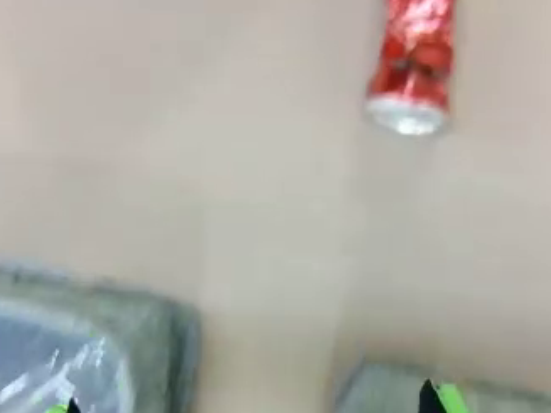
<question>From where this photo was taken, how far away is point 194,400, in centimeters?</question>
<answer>about 39.9 centimeters</answer>
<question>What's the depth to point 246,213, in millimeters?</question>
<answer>about 403 millimeters</answer>
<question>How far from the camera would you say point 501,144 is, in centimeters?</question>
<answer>about 37.4 centimeters</answer>
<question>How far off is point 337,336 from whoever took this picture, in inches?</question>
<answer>about 15.2 inches</answer>
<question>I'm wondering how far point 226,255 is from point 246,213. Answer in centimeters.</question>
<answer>about 3.1 centimeters</answer>
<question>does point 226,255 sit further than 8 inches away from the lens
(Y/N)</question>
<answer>Y</answer>
